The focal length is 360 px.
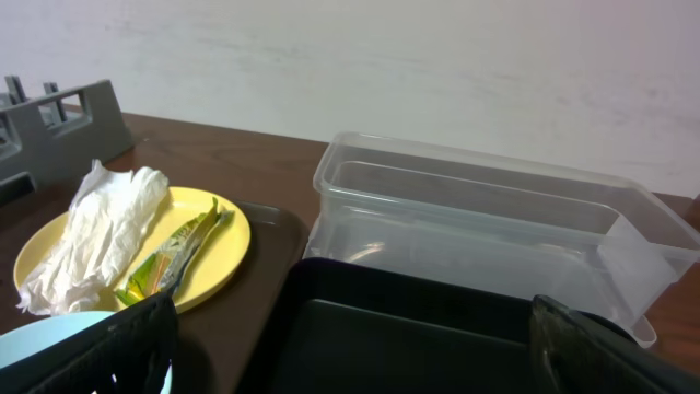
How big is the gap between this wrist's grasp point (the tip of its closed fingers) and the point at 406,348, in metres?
0.210

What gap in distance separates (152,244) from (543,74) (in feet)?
1.872

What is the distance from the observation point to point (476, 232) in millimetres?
298

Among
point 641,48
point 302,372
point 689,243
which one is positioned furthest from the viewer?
point 641,48

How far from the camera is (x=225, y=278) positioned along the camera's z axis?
0.302 meters

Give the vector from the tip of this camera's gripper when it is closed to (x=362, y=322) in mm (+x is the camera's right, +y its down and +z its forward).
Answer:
(13, 72, 203)

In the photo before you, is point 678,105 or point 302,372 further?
point 678,105

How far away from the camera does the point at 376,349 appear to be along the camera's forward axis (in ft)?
0.908

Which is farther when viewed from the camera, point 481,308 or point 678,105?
point 678,105

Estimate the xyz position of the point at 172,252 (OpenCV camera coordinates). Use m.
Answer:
(-0.155, 0.051, 0.314)

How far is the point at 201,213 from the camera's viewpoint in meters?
0.372

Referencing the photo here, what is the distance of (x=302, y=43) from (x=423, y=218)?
1.251 ft

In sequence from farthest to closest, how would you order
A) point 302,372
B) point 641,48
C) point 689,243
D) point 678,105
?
1. point 678,105
2. point 641,48
3. point 689,243
4. point 302,372

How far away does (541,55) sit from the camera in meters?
0.521

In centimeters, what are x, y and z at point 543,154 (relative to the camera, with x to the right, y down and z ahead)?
(33.1, -6.8, 59.6)

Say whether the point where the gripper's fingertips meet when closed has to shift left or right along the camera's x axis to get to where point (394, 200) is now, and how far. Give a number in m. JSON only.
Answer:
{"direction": "right", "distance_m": 0.038}

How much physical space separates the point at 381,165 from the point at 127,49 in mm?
484

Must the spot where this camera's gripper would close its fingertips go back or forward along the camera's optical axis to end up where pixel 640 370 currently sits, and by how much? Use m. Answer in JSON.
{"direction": "back", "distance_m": 0.035}

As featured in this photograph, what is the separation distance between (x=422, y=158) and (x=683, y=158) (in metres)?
0.508

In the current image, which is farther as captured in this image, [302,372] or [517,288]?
[517,288]

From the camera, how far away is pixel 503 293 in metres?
0.333

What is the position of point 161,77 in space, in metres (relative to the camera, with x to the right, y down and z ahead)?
(-0.312, -0.199, 0.593)

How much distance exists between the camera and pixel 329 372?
10.06 inches

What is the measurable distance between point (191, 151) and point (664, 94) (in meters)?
0.718

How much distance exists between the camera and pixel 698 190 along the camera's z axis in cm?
60.0

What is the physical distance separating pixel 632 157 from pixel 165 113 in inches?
31.51

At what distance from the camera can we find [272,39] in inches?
21.56
